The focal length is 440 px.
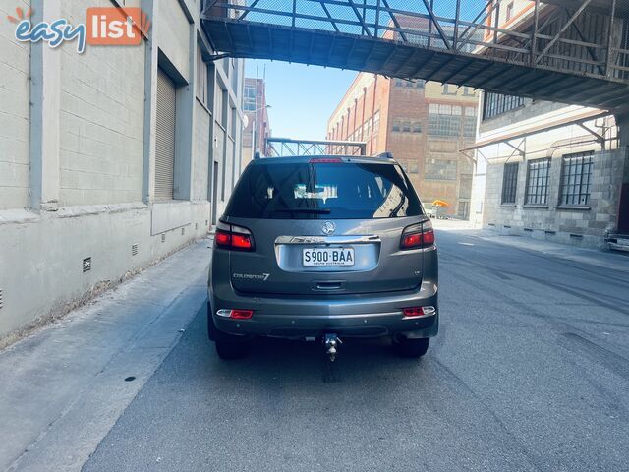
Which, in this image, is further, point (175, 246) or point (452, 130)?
point (452, 130)

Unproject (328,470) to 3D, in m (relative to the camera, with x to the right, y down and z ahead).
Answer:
(0.08, 1.27, 2.42)

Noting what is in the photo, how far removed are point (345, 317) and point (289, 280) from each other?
1.54ft

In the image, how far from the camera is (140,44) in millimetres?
7852

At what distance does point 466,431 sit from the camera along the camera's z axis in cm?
283

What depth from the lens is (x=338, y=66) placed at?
13.9 metres

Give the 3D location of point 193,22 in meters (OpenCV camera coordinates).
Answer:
(-3.24, -5.71, 11.88)

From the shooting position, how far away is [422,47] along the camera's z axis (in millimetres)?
12281

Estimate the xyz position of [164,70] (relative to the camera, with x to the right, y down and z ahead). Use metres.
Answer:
(-3.49, -3.86, 10.35)

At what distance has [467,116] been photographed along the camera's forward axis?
2012 inches

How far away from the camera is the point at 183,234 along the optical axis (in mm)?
11500

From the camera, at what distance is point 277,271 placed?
3.17 m

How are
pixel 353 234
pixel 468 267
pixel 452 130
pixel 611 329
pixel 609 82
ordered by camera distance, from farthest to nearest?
1. pixel 452 130
2. pixel 609 82
3. pixel 468 267
4. pixel 611 329
5. pixel 353 234

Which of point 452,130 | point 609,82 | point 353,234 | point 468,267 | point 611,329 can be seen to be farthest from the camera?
point 452,130

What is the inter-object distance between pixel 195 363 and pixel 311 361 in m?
1.02

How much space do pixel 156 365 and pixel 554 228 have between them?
18.6 meters

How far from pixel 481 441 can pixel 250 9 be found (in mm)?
12151

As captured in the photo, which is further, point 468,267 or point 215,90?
point 215,90

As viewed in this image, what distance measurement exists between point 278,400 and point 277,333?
0.50 m

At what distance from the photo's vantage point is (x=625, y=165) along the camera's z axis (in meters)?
14.8

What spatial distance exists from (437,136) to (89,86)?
49.2 m

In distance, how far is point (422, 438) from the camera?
2748 mm

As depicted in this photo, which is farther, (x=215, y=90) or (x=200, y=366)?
(x=215, y=90)
